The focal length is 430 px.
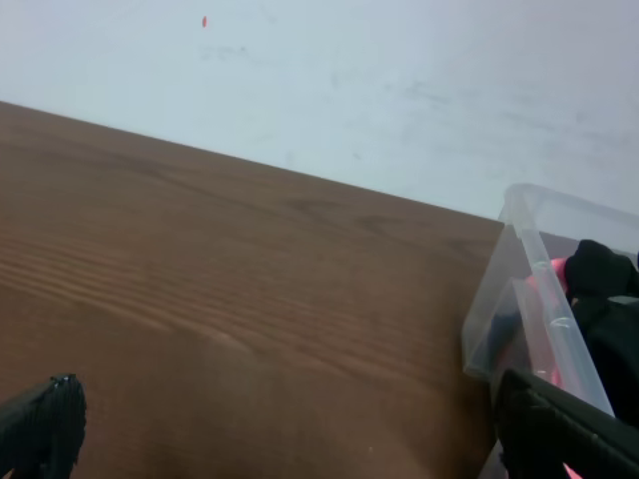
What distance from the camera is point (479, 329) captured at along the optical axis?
34.6cm

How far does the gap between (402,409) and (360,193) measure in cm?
34.1

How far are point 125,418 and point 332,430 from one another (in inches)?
5.03

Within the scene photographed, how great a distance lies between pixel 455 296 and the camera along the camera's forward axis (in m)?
0.45

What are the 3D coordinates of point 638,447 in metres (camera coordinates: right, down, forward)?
(0.046, 0.030, 0.066)

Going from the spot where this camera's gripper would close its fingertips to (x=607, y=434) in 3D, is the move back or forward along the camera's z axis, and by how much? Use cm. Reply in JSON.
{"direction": "back", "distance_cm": 2.5}

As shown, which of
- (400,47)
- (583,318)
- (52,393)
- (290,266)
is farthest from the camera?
(400,47)

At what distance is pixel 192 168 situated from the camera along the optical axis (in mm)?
540

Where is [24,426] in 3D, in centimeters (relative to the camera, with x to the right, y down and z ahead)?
(-5.1, 3.2, 7.0)

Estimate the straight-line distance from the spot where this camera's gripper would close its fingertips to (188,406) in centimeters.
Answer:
19.7

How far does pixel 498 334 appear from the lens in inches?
12.52

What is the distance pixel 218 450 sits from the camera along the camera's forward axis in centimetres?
24.6

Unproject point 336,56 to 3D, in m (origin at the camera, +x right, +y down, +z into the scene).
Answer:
(0.019, -0.221, 0.524)

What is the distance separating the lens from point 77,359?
0.27 metres

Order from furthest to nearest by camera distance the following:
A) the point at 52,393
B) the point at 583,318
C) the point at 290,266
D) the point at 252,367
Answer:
1. the point at 290,266
2. the point at 252,367
3. the point at 583,318
4. the point at 52,393

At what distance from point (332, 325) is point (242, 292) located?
0.08 m

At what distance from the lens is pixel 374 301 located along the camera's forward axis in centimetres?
40.5

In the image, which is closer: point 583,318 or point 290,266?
point 583,318

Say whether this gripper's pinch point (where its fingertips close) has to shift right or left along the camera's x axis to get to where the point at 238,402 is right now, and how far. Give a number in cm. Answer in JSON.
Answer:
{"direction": "left", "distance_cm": 4.3}

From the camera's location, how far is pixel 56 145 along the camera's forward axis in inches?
19.83

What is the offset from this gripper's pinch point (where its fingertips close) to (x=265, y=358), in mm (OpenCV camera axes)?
(-31, 53, 219)

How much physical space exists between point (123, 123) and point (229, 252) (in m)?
0.31

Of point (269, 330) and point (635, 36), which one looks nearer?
point (269, 330)

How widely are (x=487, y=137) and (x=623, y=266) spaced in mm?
324

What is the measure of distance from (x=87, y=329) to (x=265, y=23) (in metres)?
0.40

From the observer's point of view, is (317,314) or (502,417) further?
(317,314)

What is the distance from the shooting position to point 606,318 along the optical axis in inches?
8.62
